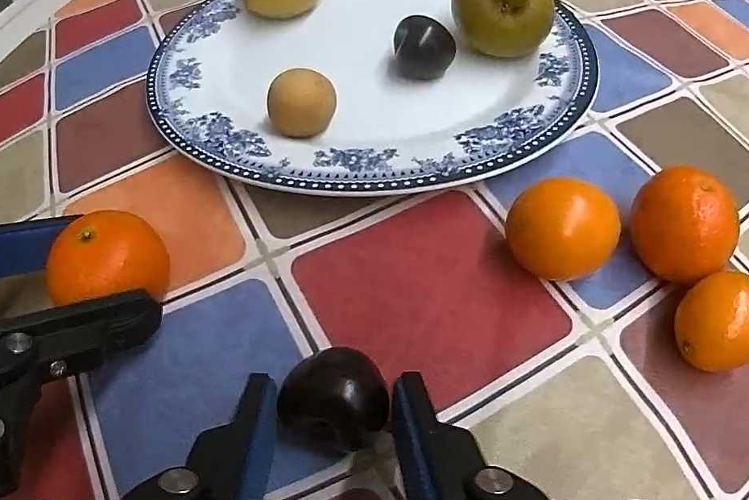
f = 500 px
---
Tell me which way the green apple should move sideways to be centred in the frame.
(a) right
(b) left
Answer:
(b)
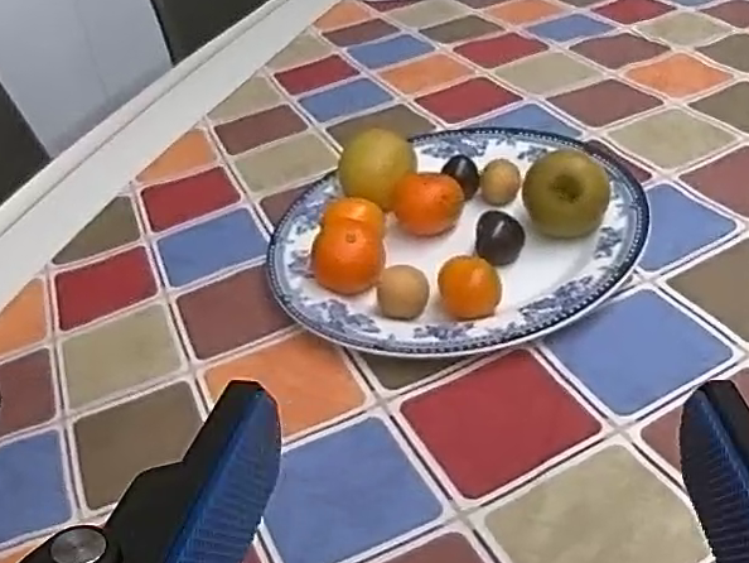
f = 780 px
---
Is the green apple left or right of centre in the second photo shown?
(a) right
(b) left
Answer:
(a)
